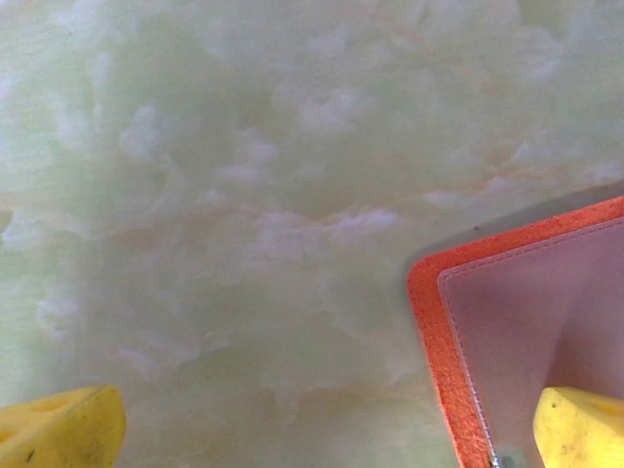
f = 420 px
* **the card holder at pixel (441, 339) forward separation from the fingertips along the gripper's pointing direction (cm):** 1
